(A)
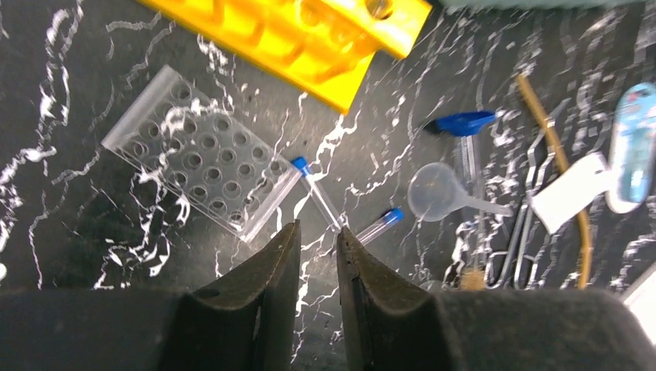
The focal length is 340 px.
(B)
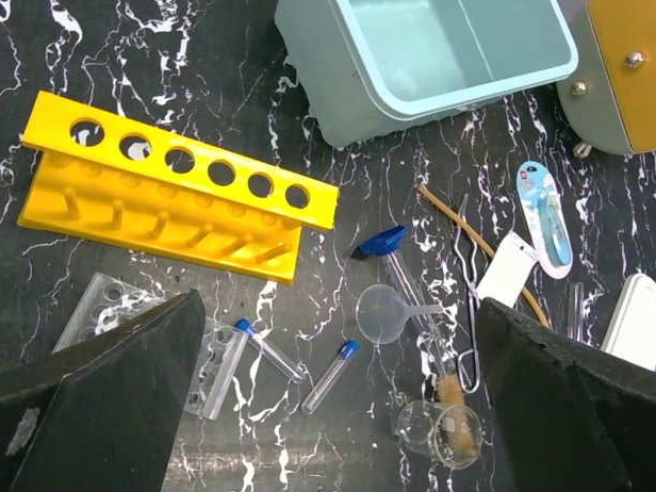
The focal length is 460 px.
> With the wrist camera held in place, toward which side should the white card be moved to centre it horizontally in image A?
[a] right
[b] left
b
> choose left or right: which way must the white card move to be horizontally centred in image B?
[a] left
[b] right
a
